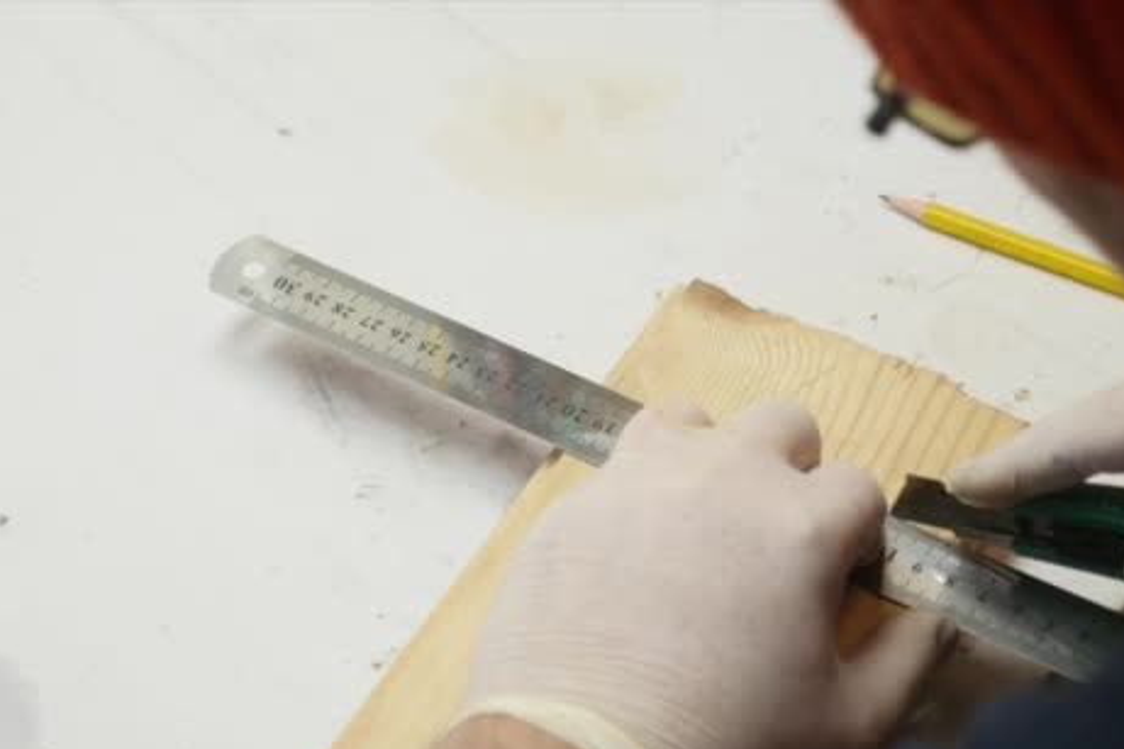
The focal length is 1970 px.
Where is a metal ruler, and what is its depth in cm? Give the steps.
Pixel: (601, 428)
Edges: (220, 259), (1113, 647)
Span in pixels = √((1113 - 220)² + (647 - 259)²) = 974 px
True span ≈ 30.8 cm
Distance = focal length · true span / span in pixels = 1970 · 30.8 / 974 = 62.3 cm
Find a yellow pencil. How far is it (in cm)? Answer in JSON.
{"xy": [1020, 247], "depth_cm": 69.1}
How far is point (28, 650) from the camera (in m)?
0.609
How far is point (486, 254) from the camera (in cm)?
69.9
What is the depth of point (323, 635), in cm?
61.1
